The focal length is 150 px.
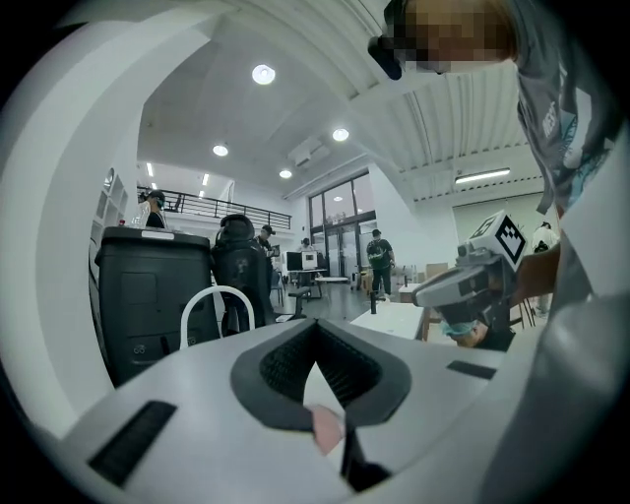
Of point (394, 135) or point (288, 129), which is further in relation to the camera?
point (288, 129)

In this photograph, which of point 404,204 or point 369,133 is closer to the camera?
point 369,133

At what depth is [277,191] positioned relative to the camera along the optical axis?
6.964 meters

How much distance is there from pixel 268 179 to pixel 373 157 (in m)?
5.462

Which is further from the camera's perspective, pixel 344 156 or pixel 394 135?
pixel 344 156

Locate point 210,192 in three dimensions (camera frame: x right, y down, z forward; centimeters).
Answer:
(-411.9, -221.6, 492.4)

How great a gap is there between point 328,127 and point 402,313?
4.740 m

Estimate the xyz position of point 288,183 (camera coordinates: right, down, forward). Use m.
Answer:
(-1.237, -3.069, 6.594)

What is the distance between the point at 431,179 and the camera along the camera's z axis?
266.7cm

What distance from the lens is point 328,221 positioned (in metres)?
6.421

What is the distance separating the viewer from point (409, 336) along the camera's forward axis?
64.2 centimetres

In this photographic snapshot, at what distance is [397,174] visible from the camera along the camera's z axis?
2.429 metres

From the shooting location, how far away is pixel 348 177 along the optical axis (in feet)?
18.324

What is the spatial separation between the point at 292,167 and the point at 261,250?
5.802 metres

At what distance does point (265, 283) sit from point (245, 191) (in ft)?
20.792

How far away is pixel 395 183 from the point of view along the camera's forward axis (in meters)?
2.591

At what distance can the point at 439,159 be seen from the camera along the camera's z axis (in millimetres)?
2003
